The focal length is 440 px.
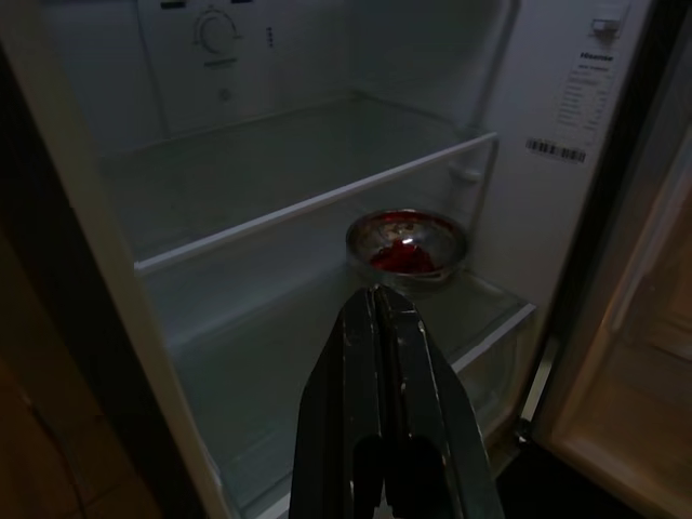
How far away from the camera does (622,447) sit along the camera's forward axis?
1.889ft

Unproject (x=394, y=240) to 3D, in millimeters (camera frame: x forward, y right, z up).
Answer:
(623, 62, 25)

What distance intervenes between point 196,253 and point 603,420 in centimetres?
54.9

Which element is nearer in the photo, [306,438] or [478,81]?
[306,438]

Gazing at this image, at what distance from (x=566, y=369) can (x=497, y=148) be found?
0.289 metres

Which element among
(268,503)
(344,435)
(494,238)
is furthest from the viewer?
(494,238)

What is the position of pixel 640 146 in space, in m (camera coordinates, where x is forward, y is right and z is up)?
(0.407, 0.269, 0.103)

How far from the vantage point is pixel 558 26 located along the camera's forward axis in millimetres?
421

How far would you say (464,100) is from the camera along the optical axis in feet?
1.691

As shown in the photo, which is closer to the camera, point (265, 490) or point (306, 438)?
point (306, 438)

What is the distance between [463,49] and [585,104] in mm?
148

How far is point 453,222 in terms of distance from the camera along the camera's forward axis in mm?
583

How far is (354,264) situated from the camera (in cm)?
58.6

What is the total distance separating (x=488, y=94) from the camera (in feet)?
1.620

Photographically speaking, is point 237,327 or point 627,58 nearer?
point 627,58

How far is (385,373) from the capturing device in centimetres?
7.6

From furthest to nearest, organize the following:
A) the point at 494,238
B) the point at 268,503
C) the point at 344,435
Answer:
the point at 494,238, the point at 268,503, the point at 344,435

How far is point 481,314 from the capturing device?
22.14 inches

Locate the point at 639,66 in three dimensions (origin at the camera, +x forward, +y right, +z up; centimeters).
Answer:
(38.9, 25.6, 17.0)

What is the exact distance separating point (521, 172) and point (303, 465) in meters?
0.493

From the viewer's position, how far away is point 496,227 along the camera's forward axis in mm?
549

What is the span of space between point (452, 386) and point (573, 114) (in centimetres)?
45.0

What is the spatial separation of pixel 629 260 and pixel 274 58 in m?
0.456
